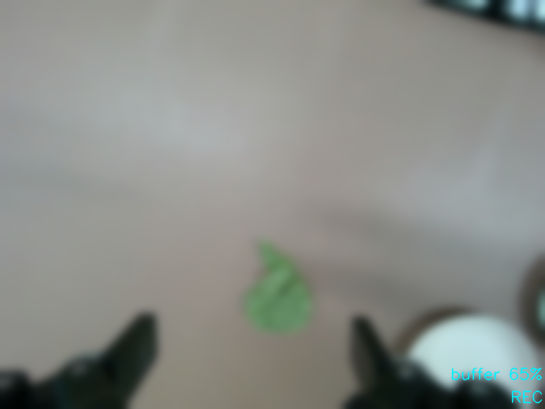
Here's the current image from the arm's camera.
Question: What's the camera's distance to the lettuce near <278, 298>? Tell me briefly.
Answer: Maybe 51.1 centimetres.

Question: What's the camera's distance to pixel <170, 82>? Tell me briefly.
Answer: Roughly 49.1 centimetres.

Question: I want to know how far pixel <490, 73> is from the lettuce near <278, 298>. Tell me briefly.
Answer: Best guess: 45.5 centimetres.

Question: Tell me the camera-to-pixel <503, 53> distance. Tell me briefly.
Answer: Roughly 47.0 centimetres from the viewpoint.

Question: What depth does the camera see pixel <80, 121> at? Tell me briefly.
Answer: Depth: 50.2 centimetres.

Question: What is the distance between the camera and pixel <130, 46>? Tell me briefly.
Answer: It's roughly 48.7 centimetres from the lens.

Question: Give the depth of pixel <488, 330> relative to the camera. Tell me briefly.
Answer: About 50.2 centimetres.

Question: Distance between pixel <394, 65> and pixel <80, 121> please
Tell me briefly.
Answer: Around 47.8 centimetres, point to point.

